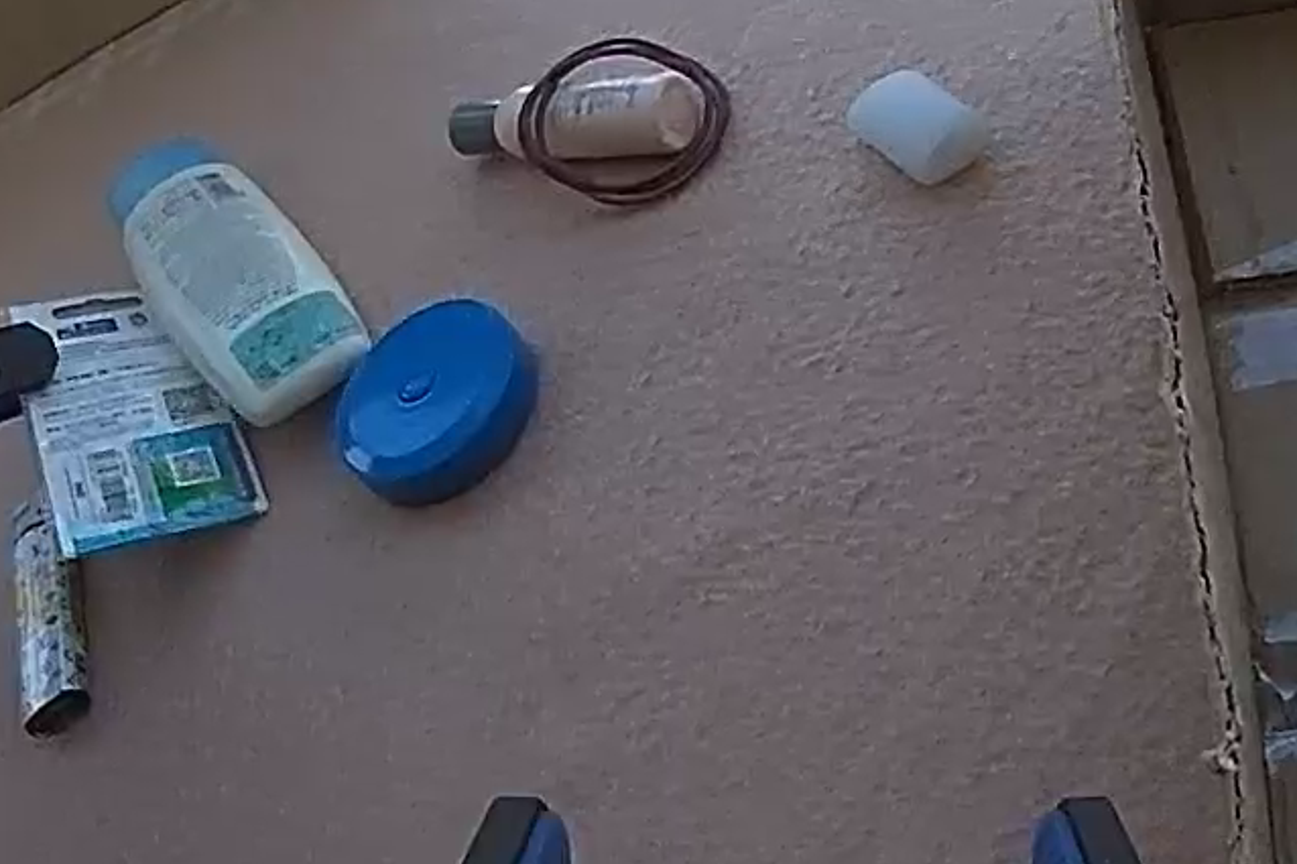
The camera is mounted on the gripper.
- Please tell me the depth of the bottle as seen from the camera. Round it.
- 31 cm
- Report the point-to-point distance between the cardboard box located at (1167, 318) and the stick located at (53, 612). Round it.
- 29 cm
- Is the width of the blue round case above 7.2 cm?
- no
- Which one's further back, the cardboard box or the blue round case?
- the blue round case
